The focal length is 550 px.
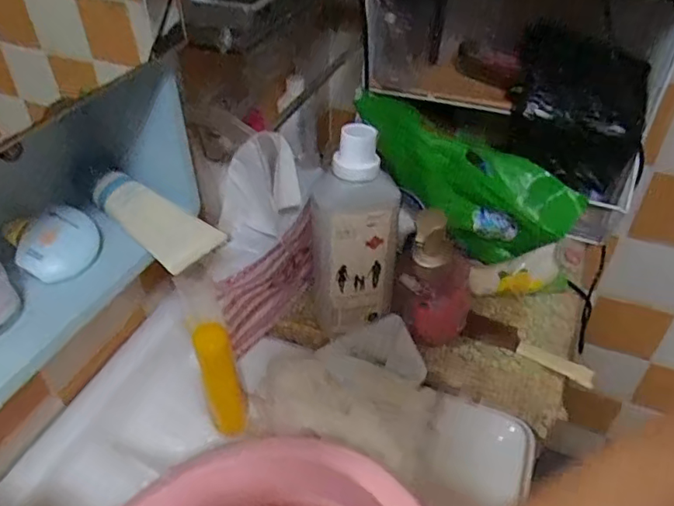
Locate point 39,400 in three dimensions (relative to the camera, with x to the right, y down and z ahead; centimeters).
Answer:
(-31.2, 15.4, 57.6)

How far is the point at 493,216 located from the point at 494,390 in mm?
213

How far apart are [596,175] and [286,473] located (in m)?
0.612

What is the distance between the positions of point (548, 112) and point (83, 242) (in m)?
0.629

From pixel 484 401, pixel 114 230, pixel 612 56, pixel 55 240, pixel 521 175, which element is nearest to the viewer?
pixel 55 240

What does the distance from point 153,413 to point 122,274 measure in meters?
0.278

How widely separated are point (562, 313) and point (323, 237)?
0.376 meters

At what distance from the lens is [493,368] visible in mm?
683

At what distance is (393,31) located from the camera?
35.11 inches

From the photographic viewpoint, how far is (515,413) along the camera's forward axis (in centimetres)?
65.8

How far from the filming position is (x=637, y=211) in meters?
1.102

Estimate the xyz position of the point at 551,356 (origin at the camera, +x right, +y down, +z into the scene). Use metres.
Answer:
(0.268, 0.129, 0.687)

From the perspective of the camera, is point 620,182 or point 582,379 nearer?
point 582,379

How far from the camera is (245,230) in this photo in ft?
1.994

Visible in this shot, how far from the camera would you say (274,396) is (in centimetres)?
63.8

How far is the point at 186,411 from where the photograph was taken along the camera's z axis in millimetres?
720

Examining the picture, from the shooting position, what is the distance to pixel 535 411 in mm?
653

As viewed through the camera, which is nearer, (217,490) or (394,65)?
(217,490)

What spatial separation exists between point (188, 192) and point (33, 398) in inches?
11.03

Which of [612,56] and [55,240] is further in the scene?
[612,56]

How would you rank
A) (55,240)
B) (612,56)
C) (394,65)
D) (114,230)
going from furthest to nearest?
(394,65)
(612,56)
(114,230)
(55,240)

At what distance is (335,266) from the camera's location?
0.629 m

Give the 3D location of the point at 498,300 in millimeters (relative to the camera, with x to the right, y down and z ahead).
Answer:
(222, 66, 758)
